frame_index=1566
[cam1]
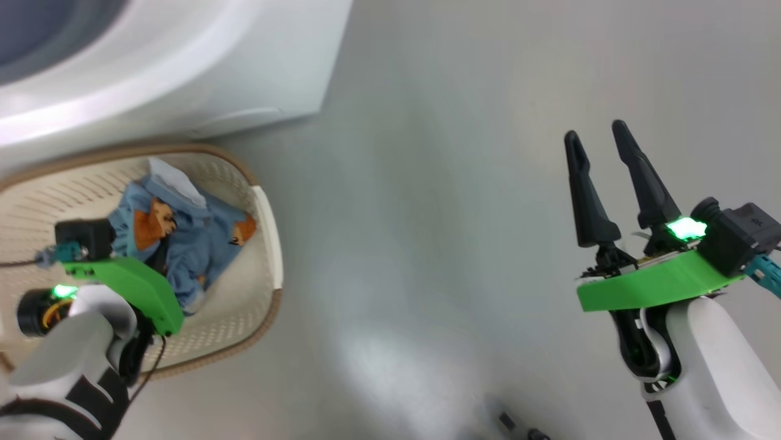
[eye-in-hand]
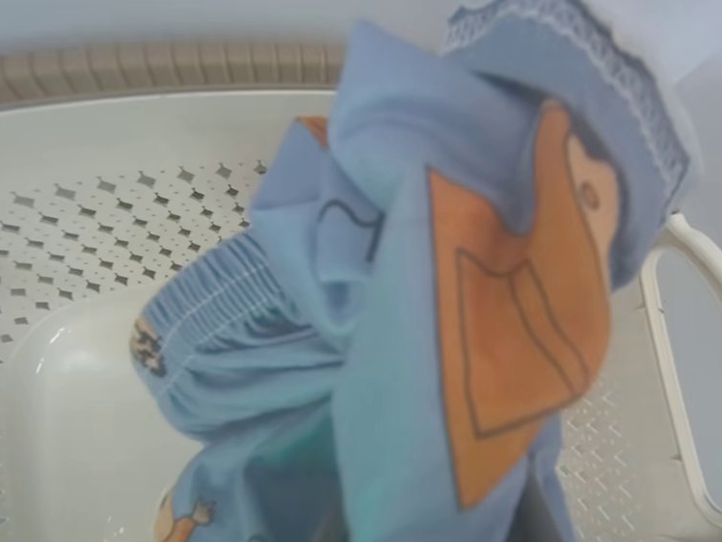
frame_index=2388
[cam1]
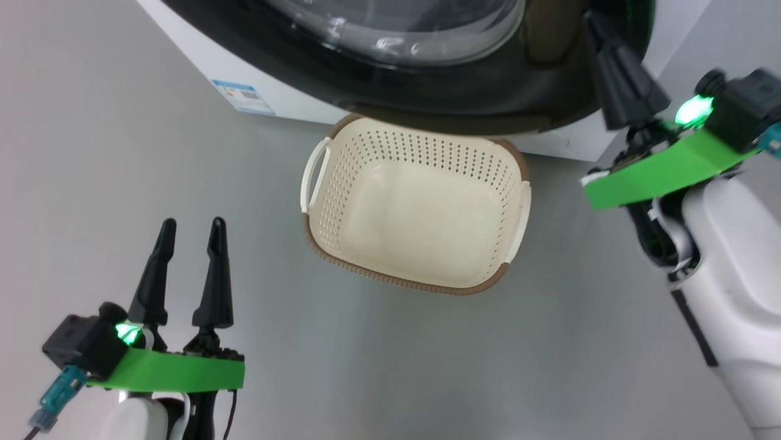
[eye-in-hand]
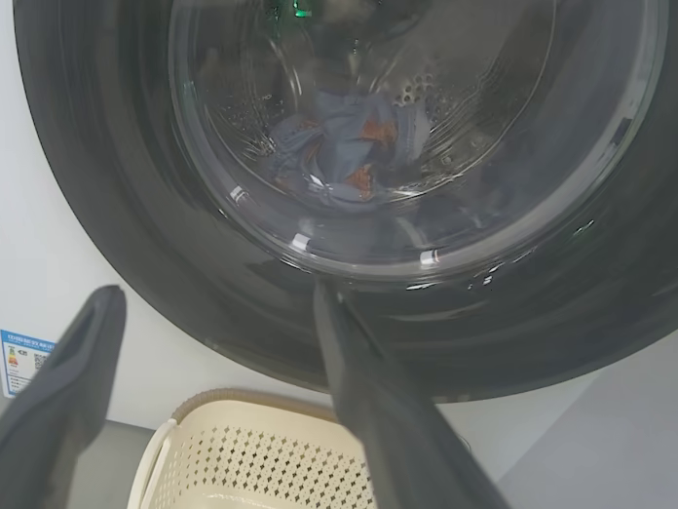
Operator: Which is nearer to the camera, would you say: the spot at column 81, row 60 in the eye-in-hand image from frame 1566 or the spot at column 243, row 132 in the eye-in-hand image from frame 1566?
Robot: Looking at the spot at column 81, row 60 in the eye-in-hand image from frame 1566 and the spot at column 243, row 132 in the eye-in-hand image from frame 1566, the camera sits closer to the spot at column 81, row 60 in the eye-in-hand image from frame 1566.
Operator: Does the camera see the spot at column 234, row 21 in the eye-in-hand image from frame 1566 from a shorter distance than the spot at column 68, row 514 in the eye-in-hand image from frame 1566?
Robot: yes
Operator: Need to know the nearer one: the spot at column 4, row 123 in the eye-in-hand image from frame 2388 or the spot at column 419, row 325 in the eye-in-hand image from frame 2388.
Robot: Depth-wise, of the spot at column 4, row 123 in the eye-in-hand image from frame 2388 and the spot at column 419, row 325 in the eye-in-hand image from frame 2388, the nearer is the spot at column 4, row 123 in the eye-in-hand image from frame 2388.
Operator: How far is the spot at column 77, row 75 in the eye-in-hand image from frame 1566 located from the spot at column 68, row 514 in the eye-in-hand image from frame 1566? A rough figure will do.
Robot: The segment joining the spot at column 77, row 75 in the eye-in-hand image from frame 1566 and the spot at column 68, row 514 in the eye-in-hand image from frame 1566 has a length of 21 centimetres.
